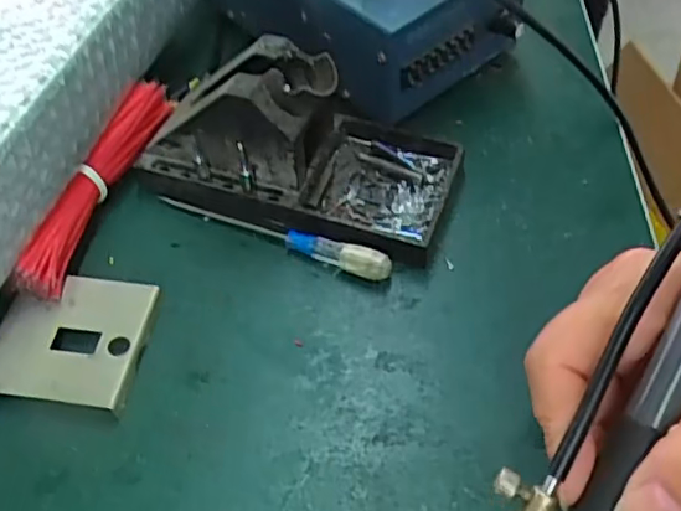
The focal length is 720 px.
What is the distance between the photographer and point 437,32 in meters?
0.38

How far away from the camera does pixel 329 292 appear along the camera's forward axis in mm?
343

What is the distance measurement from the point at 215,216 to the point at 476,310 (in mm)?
141

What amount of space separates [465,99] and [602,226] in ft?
0.37

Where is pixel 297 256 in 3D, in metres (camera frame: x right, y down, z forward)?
(-0.022, 0.000, 0.354)

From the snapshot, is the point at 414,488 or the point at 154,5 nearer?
the point at 414,488

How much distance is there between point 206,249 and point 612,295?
0.21 m

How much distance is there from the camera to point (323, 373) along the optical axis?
0.31m

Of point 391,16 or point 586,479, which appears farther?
point 391,16

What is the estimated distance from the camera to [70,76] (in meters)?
0.34

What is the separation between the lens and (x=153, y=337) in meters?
0.33

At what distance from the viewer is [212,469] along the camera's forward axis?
28.9 cm

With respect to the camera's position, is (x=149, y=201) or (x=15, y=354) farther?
(x=149, y=201)

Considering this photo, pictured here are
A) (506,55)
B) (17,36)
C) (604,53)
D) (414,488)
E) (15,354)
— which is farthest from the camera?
(604,53)

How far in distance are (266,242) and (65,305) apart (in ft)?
0.33

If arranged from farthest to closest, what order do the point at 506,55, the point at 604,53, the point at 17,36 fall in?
the point at 604,53, the point at 506,55, the point at 17,36

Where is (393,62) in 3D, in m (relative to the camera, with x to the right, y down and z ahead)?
(0.028, -0.101, 0.374)

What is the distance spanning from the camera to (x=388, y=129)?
0.39 meters

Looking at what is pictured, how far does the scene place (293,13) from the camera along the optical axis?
0.41m

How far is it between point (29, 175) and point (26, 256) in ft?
0.12

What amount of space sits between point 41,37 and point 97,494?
220 mm

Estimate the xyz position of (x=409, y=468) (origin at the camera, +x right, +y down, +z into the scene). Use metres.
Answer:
(0.028, 0.085, 0.287)

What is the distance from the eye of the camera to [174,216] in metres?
0.37
